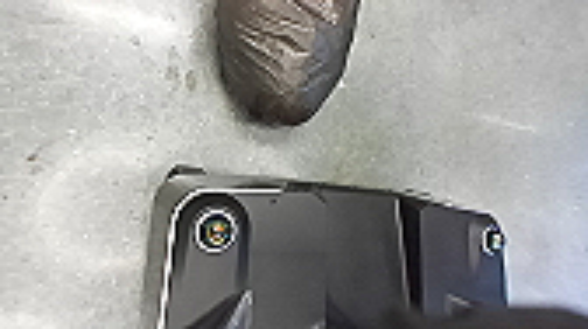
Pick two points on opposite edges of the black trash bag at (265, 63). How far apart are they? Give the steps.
Actual span ≈ 23.6 cm
Endpoints: (222, 63), (344, 63)
Span in the image = 344 − 222 = 122 px
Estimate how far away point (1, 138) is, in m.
0.562
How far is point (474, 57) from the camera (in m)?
1.068
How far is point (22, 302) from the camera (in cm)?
58.2
